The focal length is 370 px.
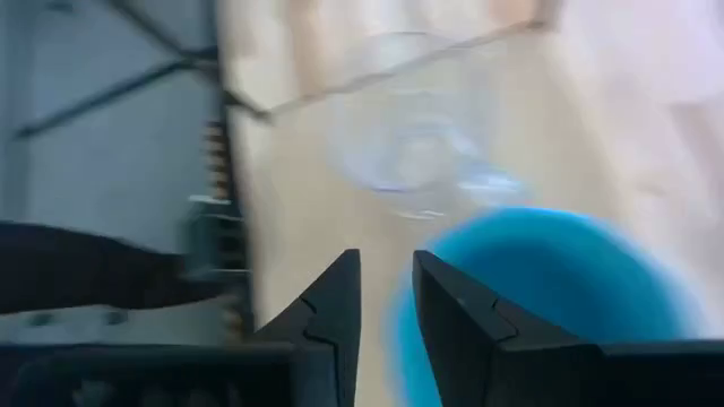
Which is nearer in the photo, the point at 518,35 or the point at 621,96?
the point at 621,96

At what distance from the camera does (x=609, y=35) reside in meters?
0.261

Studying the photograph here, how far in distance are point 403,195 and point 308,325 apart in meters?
0.176

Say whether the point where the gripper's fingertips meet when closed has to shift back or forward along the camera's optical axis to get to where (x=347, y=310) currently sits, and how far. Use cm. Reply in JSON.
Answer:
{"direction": "back", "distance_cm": 3.8}

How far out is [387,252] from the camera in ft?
0.761

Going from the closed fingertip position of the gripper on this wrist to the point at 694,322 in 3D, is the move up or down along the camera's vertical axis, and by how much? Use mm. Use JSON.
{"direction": "down", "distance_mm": 51}

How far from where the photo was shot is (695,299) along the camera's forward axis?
215 mm

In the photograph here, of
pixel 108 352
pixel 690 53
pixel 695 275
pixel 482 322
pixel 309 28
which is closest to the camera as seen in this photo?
pixel 108 352

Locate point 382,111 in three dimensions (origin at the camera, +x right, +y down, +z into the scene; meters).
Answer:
(0.015, -0.062, 0.253)

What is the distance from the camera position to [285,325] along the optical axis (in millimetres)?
63

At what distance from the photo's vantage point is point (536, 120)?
0.263 meters

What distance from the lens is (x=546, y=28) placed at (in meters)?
0.275

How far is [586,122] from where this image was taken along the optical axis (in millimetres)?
253

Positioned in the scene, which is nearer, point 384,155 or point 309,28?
point 384,155

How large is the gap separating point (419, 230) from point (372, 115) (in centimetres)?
8.6

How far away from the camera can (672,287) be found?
0.219 meters

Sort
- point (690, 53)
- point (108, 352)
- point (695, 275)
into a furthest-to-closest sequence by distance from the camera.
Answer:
point (690, 53)
point (695, 275)
point (108, 352)

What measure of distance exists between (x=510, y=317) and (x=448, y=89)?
199 mm

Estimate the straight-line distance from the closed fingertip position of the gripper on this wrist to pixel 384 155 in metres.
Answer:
0.144

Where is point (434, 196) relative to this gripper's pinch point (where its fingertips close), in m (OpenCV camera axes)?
(0.035, -0.023, 0.118)

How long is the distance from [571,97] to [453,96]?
9.2 centimetres

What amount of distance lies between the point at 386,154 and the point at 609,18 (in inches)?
7.56

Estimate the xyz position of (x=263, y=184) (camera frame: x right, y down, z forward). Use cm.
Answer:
(-7.6, -1.4, 28.8)

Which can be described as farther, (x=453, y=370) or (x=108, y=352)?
(x=453, y=370)

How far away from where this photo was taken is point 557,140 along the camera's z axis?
0.257 m

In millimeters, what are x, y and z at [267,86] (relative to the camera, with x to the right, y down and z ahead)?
(-86, -108, 343)

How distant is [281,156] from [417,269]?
0.652ft
